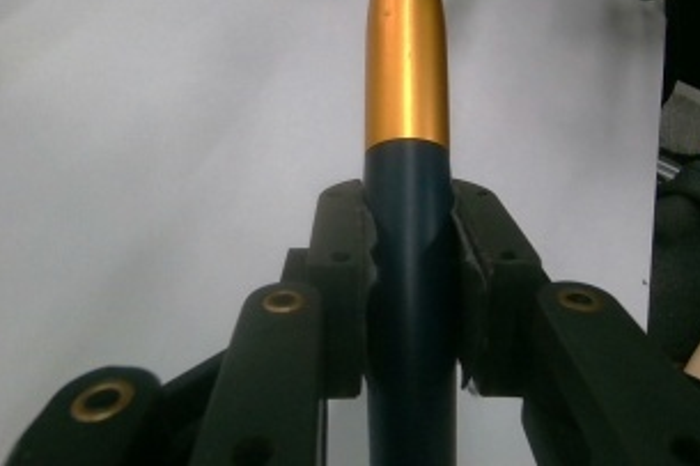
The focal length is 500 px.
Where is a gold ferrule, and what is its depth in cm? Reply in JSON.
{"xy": [405, 28], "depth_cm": 8.9}
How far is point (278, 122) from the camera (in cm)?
20.8
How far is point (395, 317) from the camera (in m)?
0.077
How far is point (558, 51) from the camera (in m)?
0.286
